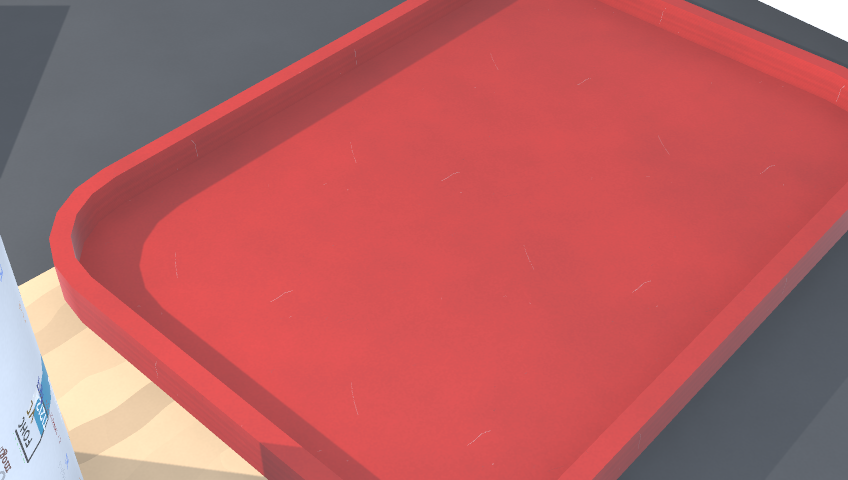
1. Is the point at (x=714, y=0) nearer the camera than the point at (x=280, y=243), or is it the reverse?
point at (x=280, y=243)
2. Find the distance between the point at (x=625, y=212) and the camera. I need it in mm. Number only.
352
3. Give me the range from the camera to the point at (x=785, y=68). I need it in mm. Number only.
405
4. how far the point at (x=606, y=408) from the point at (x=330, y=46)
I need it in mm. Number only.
179
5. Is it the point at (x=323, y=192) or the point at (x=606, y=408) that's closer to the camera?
point at (x=606, y=408)
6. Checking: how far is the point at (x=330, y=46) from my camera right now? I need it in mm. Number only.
400
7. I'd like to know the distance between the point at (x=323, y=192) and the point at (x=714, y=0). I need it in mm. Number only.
205
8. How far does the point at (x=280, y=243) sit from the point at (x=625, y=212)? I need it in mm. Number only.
111
